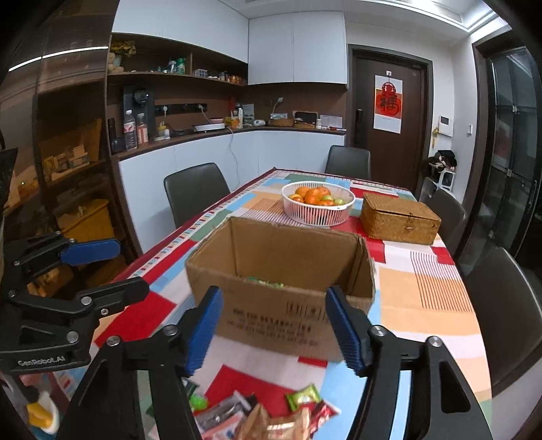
1. Please tell me the depth of the open cardboard box at (280, 288) as seen from the camera. In cm, please. No need to be exact.
approx. 21 cm
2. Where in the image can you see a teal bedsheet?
I don't see a teal bedsheet.
3. How far away from the viewer does the spot at pixel (417, 121) sit in cm? No need to be exact.
approx. 171 cm
4. Is the closed woven box at less than 30 cm from the camera?
no
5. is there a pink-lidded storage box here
no
6. Is there a white basket in this image?
yes
